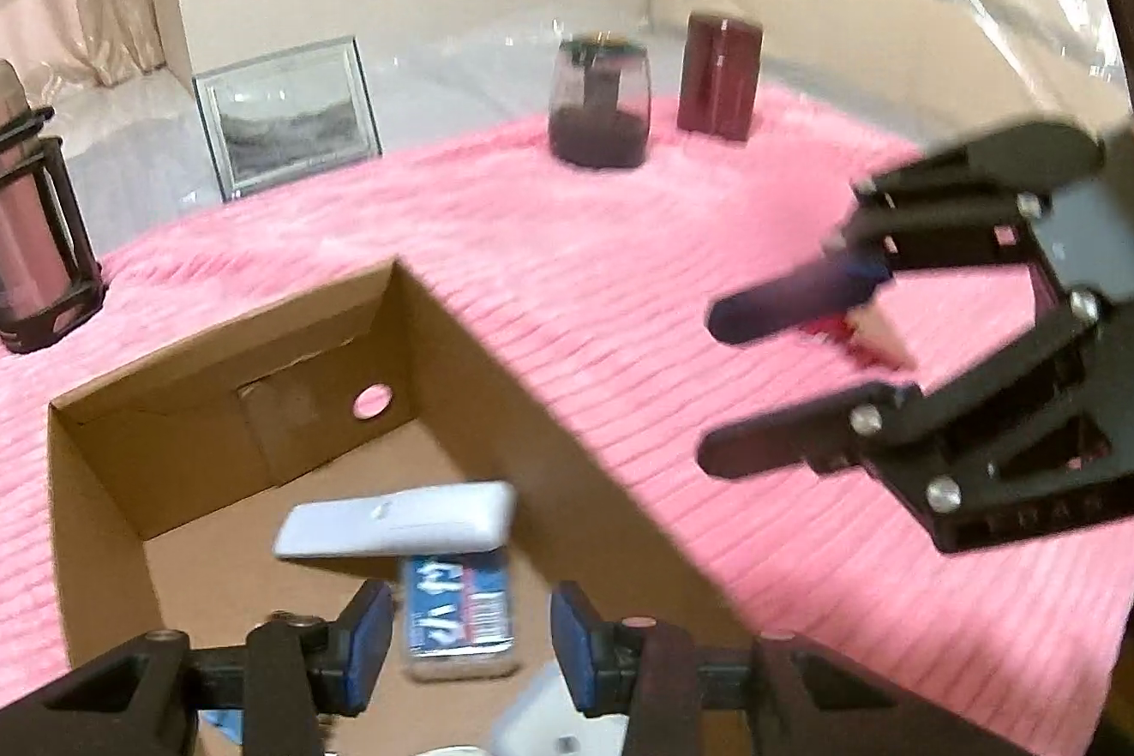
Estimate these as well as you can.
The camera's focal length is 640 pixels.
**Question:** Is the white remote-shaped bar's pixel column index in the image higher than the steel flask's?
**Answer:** Yes.

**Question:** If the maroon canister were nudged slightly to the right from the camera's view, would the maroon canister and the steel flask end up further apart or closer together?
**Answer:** Further apart.

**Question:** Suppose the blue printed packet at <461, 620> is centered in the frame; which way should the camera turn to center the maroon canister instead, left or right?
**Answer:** Right.

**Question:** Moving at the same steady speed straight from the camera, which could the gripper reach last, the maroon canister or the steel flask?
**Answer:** The maroon canister.

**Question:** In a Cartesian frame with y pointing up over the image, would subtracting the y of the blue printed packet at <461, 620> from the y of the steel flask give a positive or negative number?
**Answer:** Positive.

